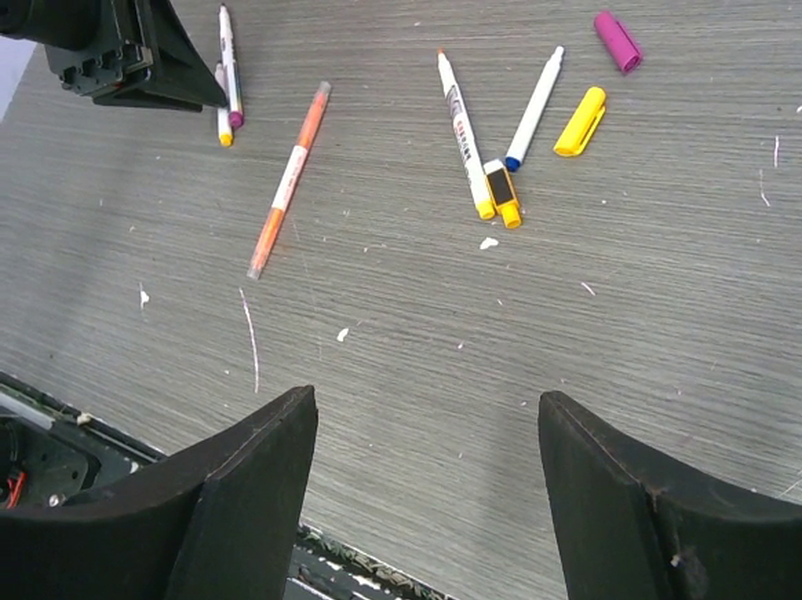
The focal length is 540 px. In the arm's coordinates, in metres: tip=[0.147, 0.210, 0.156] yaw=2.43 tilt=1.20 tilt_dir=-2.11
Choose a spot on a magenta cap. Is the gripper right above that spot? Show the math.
Magenta cap: pixel (613, 35)
Going straight down, the gripper lands at: (543, 446)
Error right in the picture ≈ 0.058 m
Error up in the picture ≈ 0.230 m
Picture right, in the arm's axes = (cos(yaw), sin(yaw)) = (cos(2.43), sin(2.43)) = (-0.757, 0.653)
Picture up, in the arm's axes = (-sin(yaw), cos(yaw)) = (-0.653, -0.757)
Move = error right × picture right + error up × picture up = 0.058 × (-0.757, 0.653) + 0.230 × (-0.653, -0.757) = (-0.194, -0.136) m
Goal = tip + move = (0.147, 0.210) + (-0.194, -0.136) = (-0.047, 0.074) m
Distance to move = √((-0.194)² + (-0.136)²) = 0.237 m
Lined up (within 0.02 m)? 0.237 ≥ 0.02, so no
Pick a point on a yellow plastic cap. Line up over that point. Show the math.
Yellow plastic cap: pixel (510, 212)
Going straight down, the gripper lands at: (543, 446)
Error right in the picture ≈ -0.008 m
Error up in the picture ≈ 0.130 m
Picture right, in the arm's axes = (cos(yaw), sin(yaw)) = (cos(2.43), sin(2.43)) = (-0.757, 0.653)
Picture up, in the arm's axes = (-sin(yaw), cos(yaw)) = (-0.653, -0.757)
Move = error right × picture right + error up × picture up = -0.008 × (-0.757, 0.653) + 0.130 × (-0.653, -0.757) = (-0.079, -0.104) m
Goal = tip + move = (0.147, 0.210) + (-0.079, -0.104) = (0.068, 0.106) m
Distance to move = √((-0.079)² + (-0.104)²) = 0.131 m
Lined up before the move (within 0.02 m)? 0.131 ≥ 0.02, so no
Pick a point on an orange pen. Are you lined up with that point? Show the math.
Orange pen: pixel (320, 102)
Going straight down, the gripper lands at: (543, 446)
Error right in the picture ≈ -0.145 m
Error up in the picture ≈ 0.250 m
Picture right, in the arm's axes = (cos(yaw), sin(yaw)) = (cos(2.43), sin(2.43)) = (-0.757, 0.653)
Picture up, in the arm's axes = (-sin(yaw), cos(yaw)) = (-0.653, -0.757)
Move = error right × picture right + error up × picture up = -0.145 × (-0.757, 0.653) + 0.250 × (-0.653, -0.757) = (-0.053, -0.284) m
Goal = tip + move = (0.147, 0.210) + (-0.053, -0.284) = (0.094, -0.074) m
Distance to move = √((-0.053)² + (-0.284)²) = 0.289 m
Lined up (within 0.02 m)? 0.289 ≥ 0.02, so no
